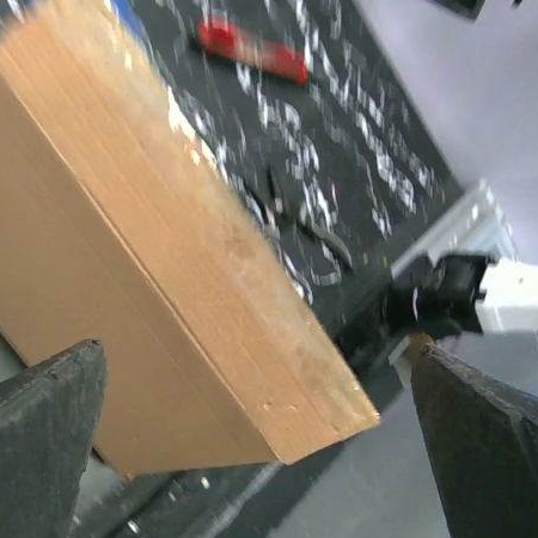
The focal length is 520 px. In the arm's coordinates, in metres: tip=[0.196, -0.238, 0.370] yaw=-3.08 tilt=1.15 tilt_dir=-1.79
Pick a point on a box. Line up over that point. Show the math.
Box: pixel (86, 226)
Spot straight below the gripper: (44, 379)
Gap right in the picture ≈ -0.021 m (measured in the arm's xy plane; from this camera angle, the point appears right of the landing spot)
Gap up in the picture ≈ 0.072 m
Picture right, in the arm's axes = (cos(yaw), sin(yaw)) = (cos(-3.08), sin(-3.08)) = (-0.998, -0.062)
Picture up, in the arm's axes = (-sin(yaw), cos(yaw)) = (0.062, -0.998)
Move = gap right * picture right + gap up * picture up = -0.021 * (-0.998, -0.062) + 0.072 * (0.062, -0.998) = (0.025, -0.071) m
New position = tip + move = (0.196, -0.238) + (0.025, -0.071) = (0.221, -0.309) m
Length of the move = sqrt(0.025^2 + (-0.071)^2) = 0.075 m
Lined up already (within 0.02 m)? 0.075 >= 0.02, so no
